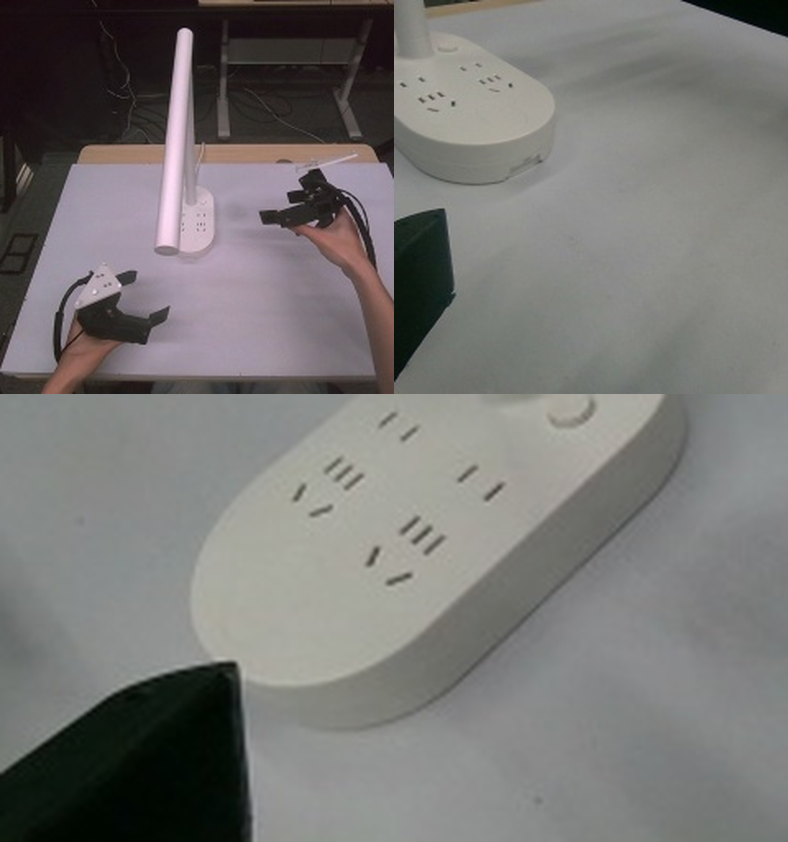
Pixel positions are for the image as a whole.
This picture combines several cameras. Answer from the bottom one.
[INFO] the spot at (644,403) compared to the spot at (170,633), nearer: The spot at (644,403)
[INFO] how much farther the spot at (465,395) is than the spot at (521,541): 1.7 in
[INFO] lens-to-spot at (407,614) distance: 9.4 in
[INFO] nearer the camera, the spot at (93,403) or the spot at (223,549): The spot at (223,549)
